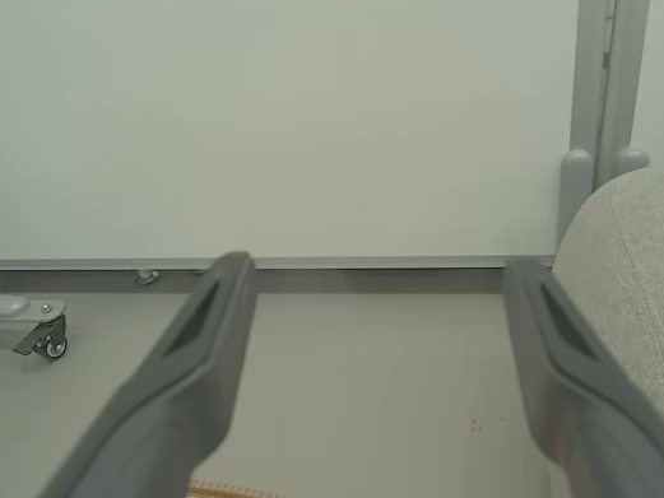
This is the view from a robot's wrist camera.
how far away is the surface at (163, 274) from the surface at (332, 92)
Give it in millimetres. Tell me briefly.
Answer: My estimate is 480mm.
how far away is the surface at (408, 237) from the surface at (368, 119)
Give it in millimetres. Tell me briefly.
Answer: My estimate is 186mm.
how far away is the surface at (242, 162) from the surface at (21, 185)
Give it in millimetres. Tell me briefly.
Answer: My estimate is 362mm.
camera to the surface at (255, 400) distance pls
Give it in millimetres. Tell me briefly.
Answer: 808mm.
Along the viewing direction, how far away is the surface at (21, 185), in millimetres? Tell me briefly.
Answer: Depth: 965mm.
